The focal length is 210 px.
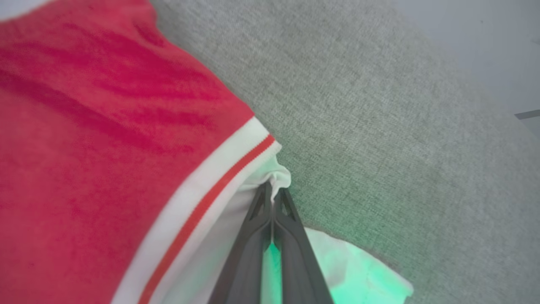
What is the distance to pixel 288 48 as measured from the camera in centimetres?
10.9

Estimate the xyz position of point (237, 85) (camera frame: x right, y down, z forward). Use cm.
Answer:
(-1.6, -4.0, 10.2)

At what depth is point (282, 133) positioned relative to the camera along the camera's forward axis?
0.337 ft

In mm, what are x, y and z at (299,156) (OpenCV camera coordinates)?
(14, -6, 103)

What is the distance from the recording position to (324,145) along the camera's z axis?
0.105 metres

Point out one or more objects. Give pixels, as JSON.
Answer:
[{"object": "garment", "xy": [84, 126]}]

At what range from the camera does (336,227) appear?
10.3cm

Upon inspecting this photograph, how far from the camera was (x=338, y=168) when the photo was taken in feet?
0.344

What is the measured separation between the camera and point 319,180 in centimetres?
10.3

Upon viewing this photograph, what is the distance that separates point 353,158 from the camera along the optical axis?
106 millimetres

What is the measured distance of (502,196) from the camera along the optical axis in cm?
12.0

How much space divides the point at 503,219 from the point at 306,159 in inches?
5.01
